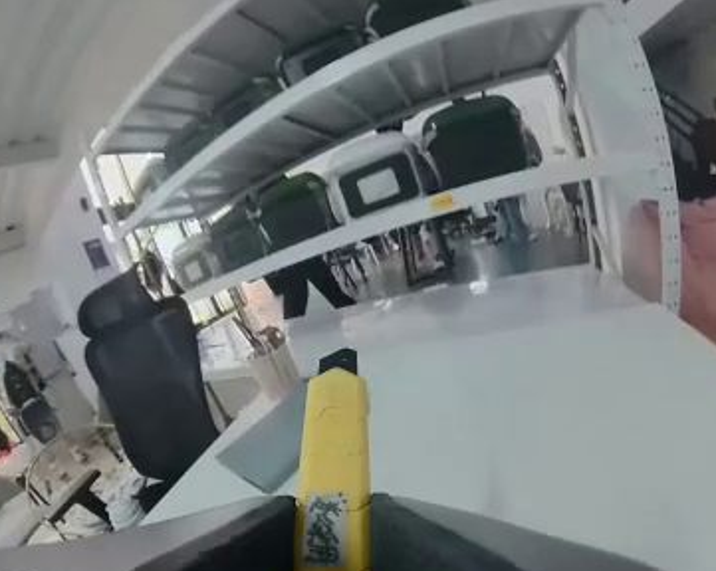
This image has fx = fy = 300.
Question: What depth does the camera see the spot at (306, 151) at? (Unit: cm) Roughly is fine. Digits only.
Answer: 153

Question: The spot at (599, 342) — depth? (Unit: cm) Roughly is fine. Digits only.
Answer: 43

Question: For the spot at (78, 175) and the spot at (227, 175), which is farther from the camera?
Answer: spot at (78, 175)

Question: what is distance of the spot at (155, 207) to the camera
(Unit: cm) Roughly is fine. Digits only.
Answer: 116

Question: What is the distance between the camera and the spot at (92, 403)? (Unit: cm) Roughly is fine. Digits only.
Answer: 301

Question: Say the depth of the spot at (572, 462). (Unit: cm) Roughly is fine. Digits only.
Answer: 25

